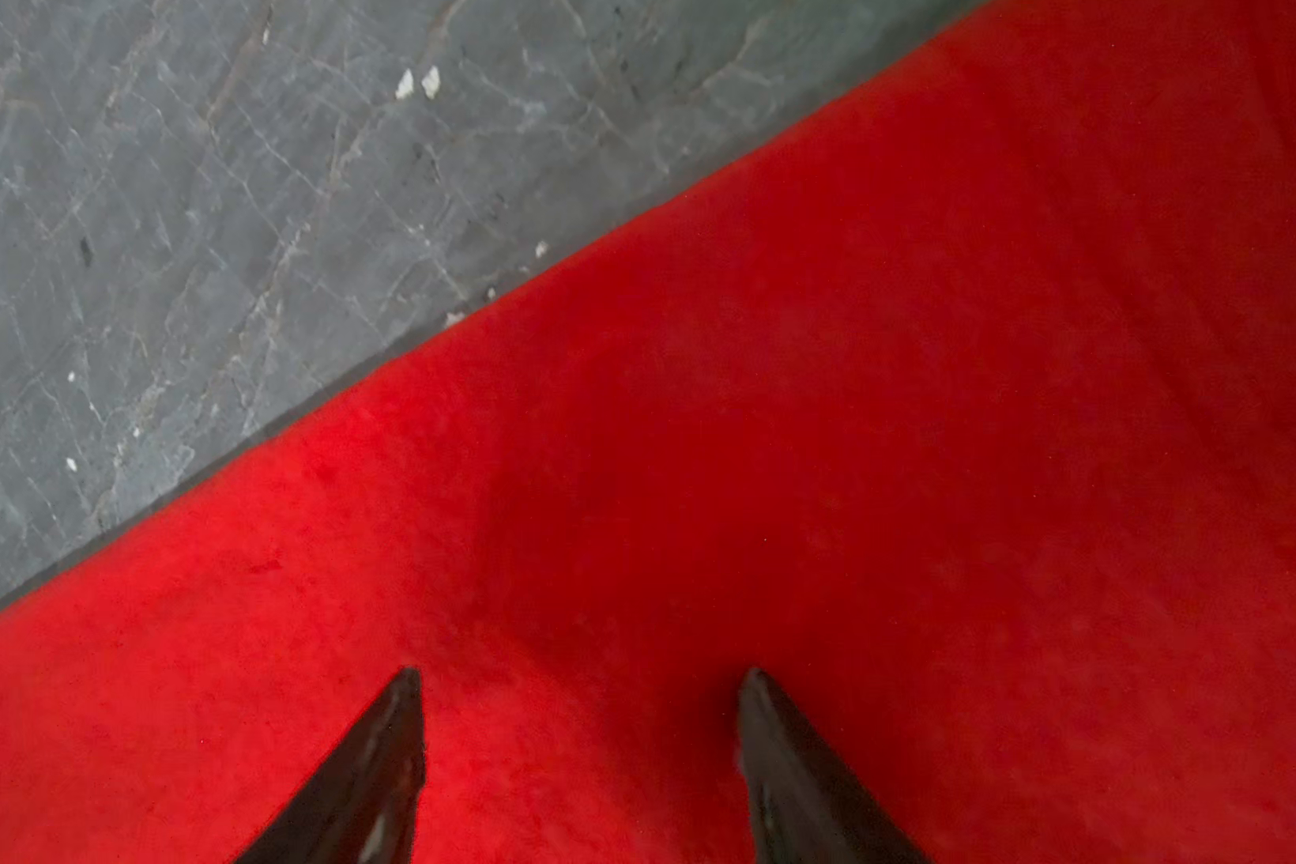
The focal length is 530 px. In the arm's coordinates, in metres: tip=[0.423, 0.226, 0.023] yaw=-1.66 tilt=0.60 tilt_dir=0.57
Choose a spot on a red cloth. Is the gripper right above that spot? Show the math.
Red cloth: at (929, 427)
Where the gripper would land: (602, 664)
Gap right in the image ≈ 0.055 m
Gap up in the image ≈ 0.045 m
Image right, in the arm's axes = (cos(yaw), sin(yaw)) = (cos(-1.66), sin(-1.66)) = (-0.089, -0.996)
Image up, in the arm's axes = (-sin(yaw), cos(yaw)) = (0.996, -0.089)
Move = gap right × image right + gap up × image up = 0.055 × (-0.089, -0.996) + 0.045 × (0.996, -0.089) = (0.040, -0.059) m
New position = tip + move = (0.423, 0.226) + (0.040, -0.059) = (0.463, 0.167) m
Distance to move = √(0.040² + (-0.059)²) = 0.071 m
Lined up (within 0.02 m)? 0.071 ≥ 0.02, so no
